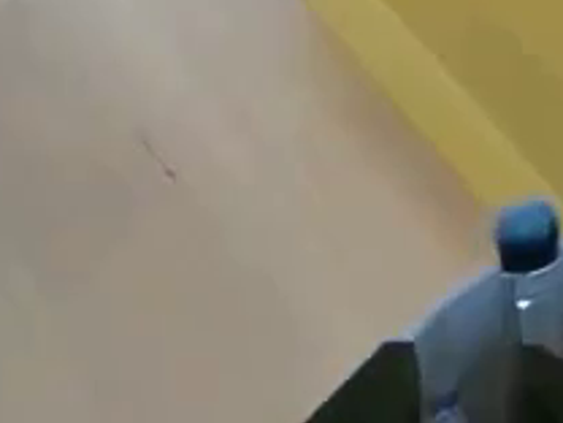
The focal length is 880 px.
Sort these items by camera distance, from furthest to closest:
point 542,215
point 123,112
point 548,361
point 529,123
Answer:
point 123,112 > point 529,123 > point 542,215 > point 548,361

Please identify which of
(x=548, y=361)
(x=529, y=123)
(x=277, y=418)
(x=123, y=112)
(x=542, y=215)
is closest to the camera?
(x=548, y=361)

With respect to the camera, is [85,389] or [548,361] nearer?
[548,361]

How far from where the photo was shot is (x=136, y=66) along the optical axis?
1.050 ft

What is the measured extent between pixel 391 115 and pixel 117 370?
0.389ft

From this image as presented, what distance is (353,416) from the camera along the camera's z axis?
8.2 cm

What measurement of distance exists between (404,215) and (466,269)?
27mm

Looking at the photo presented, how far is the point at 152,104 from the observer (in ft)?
1.022

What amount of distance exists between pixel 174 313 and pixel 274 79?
3.45 inches

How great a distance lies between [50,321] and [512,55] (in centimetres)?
17.3

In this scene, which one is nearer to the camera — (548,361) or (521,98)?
(548,361)

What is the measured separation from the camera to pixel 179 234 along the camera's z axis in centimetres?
28.8

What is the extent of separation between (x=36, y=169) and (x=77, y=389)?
0.262 feet

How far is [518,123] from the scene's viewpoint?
28.1cm

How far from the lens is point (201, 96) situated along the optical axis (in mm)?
309

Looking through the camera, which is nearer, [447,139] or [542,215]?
[542,215]

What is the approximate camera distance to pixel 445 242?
0.268 m

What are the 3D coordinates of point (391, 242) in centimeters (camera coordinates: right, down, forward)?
(3.5, 1.0, 27.2)

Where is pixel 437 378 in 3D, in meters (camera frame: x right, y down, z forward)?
(0.027, 0.029, 0.149)

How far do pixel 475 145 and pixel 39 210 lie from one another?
0.148 m

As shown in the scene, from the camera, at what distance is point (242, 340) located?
26.8 centimetres

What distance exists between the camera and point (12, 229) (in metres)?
0.301

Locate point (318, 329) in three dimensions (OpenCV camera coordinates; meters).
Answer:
(0.012, 0.035, 0.264)
